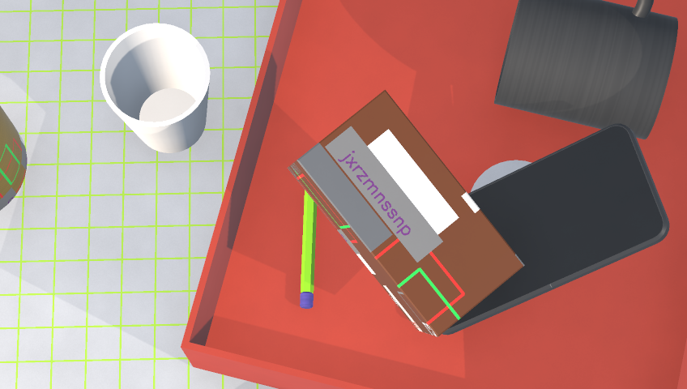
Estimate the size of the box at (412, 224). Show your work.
Physical size ≈ 12.5 cm
Edge pixels: (336, 129), (476, 304)
Apparent size = √((476 − 336)² + (304 − 129)²) = 224 px
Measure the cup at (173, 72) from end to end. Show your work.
Physical size ≈ 6.6 cm
Edge pixels: (124, 122), (201, 45)
Apparent size = √((201 − 124)² + (122 − 45)²) = 109 px
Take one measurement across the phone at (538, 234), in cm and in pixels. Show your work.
Physical size ≈ 7.8 cm
Edge pixels: (511, 173), (561, 285)
Apparent size = √((561 − 511)² + (285 − 173)²) = 123 px
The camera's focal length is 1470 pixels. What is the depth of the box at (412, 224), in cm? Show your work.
Depth = focal length × physical size / apparent size = 1470 × 12.5 / 224 = 82.0 cm
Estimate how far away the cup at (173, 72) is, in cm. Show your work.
Depth = focal length × physical size / apparent size = 1470 × 6.6 / 109 = 89.0 cm
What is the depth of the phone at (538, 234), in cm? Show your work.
Depth = focal length × physical size / apparent size = 1470 × 7.8 / 123 = 93.2 cm
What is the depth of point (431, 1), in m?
0.98
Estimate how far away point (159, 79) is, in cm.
95.3
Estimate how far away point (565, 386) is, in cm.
91.6
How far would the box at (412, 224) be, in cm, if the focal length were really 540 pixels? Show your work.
Depth = focal length × physical size / apparent size = 540 × 12.5 / 224 = 30.1 cm
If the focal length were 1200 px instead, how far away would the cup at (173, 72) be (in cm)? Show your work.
Depth = focal length × physical size / apparent size = 1200 × 6.6 / 109 = 72.7 cm
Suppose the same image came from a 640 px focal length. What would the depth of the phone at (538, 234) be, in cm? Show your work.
Depth = focal length × physical size / apparent size = 640 × 7.8 / 123 = 40.6 cm
